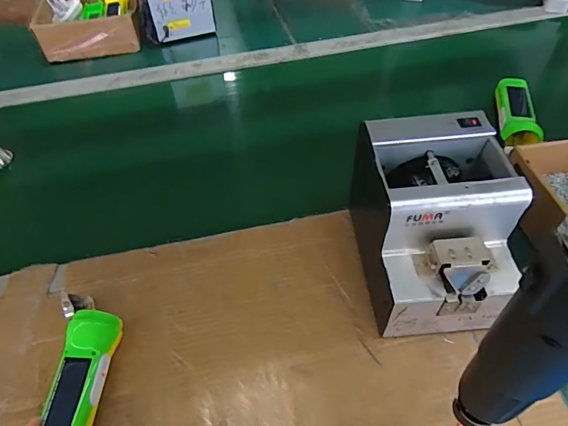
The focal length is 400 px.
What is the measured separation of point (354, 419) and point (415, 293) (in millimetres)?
131

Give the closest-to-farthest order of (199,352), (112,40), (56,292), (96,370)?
1. (96,370)
2. (199,352)
3. (56,292)
4. (112,40)

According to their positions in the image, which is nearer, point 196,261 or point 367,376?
point 367,376

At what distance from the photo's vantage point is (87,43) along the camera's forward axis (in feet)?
2.77

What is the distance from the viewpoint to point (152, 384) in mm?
394

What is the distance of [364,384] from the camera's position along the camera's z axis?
389 millimetres

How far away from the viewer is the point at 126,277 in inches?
18.94

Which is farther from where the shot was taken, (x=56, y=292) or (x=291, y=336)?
(x=56, y=292)

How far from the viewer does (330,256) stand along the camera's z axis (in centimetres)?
48.7

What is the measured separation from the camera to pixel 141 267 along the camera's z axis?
1.600 feet

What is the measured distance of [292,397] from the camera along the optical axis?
1.245 feet

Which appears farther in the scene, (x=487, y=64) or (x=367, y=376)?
(x=487, y=64)

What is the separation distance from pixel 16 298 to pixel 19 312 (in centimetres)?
2.2

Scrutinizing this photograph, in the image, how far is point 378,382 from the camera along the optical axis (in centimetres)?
39.1

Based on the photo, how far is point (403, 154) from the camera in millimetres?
421

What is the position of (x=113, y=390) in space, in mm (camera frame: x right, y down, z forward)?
(-172, 179, 390)

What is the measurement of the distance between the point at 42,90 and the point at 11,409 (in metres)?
0.63

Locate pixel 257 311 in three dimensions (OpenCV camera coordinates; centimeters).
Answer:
(-3.0, 11.1, 44.3)

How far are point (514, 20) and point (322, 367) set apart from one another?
2.731 ft

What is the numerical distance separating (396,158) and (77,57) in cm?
74.7

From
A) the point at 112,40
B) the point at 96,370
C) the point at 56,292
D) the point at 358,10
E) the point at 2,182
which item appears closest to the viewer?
the point at 96,370

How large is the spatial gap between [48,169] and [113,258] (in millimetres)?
303

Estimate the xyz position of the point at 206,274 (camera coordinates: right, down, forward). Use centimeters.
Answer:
(-9.3, 7.5, 47.5)
